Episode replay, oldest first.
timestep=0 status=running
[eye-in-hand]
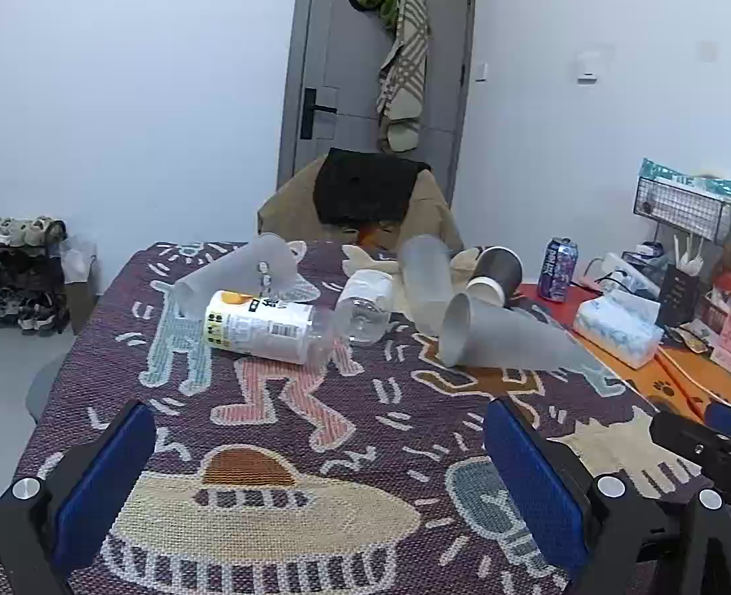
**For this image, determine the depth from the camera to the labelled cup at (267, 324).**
It's about 15.5 inches away.

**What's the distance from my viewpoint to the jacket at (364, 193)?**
Around 45.4 inches.

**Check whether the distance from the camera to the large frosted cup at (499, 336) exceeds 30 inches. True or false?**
False.

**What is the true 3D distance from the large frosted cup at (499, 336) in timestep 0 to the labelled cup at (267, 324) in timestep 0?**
I'd say 9.9 inches.

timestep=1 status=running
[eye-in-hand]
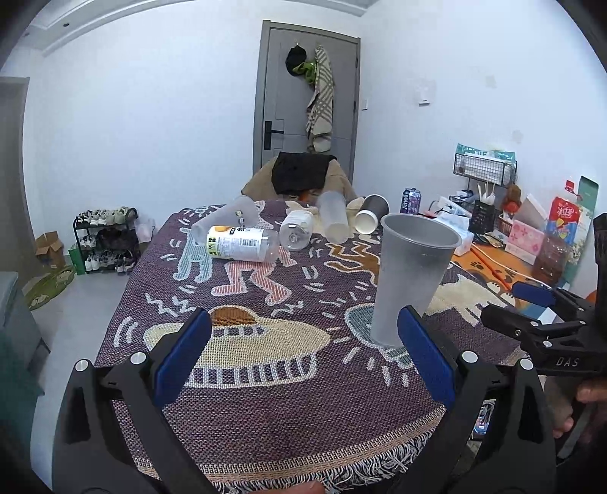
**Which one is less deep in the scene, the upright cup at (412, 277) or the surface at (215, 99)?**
I'd say the upright cup at (412, 277).

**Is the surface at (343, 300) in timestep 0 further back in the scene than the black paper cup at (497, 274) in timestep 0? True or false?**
False.

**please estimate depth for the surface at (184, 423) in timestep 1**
Somewhere near 5.8 inches.

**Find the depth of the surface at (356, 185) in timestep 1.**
I'd say 79.7 inches.

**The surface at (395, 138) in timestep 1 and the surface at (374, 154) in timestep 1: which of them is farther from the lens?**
The surface at (374, 154) in timestep 1, it's more distant.

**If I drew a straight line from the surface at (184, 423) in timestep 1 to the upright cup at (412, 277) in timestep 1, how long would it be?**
Just about 10.1 inches.

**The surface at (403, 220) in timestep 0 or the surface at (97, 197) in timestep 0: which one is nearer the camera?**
That would be the surface at (403, 220) in timestep 0.

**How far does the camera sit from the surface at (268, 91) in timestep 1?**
The surface at (268, 91) in timestep 1 sits about 61.5 inches away.

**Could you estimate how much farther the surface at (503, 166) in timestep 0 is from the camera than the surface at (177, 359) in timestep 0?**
About 49.4 inches further away.

